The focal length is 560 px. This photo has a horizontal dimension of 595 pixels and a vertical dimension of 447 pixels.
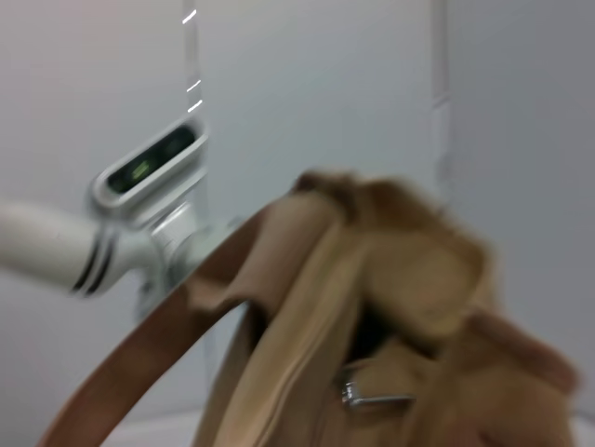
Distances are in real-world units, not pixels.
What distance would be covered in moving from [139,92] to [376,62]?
15.41 inches

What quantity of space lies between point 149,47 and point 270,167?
254 mm

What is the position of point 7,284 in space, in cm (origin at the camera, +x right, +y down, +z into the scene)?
(-43.0, 8.7, 82.7)

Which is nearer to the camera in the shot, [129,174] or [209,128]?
[129,174]

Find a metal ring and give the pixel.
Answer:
[350,391]

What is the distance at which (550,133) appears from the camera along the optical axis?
2.507ft

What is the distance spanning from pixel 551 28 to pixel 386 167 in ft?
1.09

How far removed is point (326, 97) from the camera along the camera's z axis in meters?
0.93

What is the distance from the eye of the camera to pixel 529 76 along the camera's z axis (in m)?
0.79

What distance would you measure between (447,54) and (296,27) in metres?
0.26

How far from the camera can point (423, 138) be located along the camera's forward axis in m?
0.99

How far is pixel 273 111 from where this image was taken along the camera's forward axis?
91.0 cm

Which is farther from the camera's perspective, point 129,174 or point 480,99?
point 480,99

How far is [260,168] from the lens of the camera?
2.979 feet

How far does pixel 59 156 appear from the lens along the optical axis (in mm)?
821

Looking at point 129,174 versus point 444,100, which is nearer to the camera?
point 129,174

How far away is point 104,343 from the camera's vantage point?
2.857 feet

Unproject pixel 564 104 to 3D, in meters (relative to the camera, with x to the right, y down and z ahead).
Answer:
(0.338, -0.156, 0.737)
